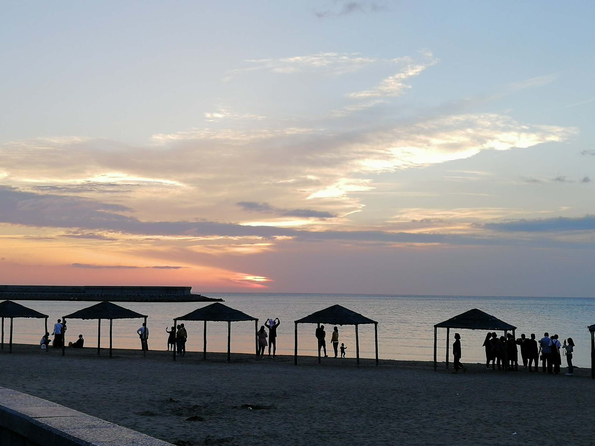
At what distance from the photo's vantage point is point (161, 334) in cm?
5934

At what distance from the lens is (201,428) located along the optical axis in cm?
1231

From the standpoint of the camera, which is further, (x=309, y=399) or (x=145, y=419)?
(x=309, y=399)

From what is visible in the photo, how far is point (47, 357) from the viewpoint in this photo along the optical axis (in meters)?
27.7

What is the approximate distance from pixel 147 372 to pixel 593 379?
16930 millimetres

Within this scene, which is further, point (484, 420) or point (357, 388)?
point (357, 388)

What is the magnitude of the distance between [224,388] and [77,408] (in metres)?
5.39

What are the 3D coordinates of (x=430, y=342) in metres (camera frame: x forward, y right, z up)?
(52.81, 11.77, -10.54)

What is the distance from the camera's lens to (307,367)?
2552 centimetres

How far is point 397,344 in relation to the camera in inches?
1988

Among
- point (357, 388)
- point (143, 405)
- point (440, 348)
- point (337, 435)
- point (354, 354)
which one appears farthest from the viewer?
point (440, 348)

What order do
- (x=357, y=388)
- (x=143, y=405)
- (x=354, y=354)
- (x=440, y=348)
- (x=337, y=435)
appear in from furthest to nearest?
(x=440, y=348) > (x=354, y=354) > (x=357, y=388) > (x=143, y=405) > (x=337, y=435)

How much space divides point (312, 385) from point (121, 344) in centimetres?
3240

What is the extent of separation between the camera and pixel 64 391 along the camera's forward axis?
16.3 metres

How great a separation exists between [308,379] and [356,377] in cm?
207

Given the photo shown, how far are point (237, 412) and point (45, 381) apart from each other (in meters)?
7.54

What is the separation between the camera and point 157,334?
5938 cm

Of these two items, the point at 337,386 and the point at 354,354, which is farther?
the point at 354,354

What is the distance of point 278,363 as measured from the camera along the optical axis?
27.1m

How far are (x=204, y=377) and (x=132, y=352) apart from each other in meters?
13.2

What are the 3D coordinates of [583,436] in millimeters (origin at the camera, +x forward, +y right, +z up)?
(12492, 5965, -4463)

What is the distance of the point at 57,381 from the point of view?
18406 mm

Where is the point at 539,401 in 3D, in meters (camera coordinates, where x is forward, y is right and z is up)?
(17.23, 6.98, -5.15)
